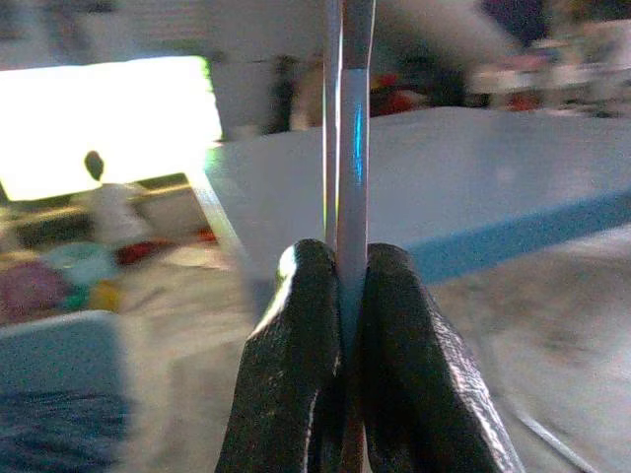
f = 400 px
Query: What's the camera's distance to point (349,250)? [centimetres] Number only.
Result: 7.7
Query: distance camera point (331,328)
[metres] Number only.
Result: 0.064
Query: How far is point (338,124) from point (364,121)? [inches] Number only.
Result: 0.2
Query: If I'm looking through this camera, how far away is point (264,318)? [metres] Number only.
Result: 0.069
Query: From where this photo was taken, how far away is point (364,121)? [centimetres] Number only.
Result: 7.6
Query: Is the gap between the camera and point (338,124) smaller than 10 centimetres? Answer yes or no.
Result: Yes
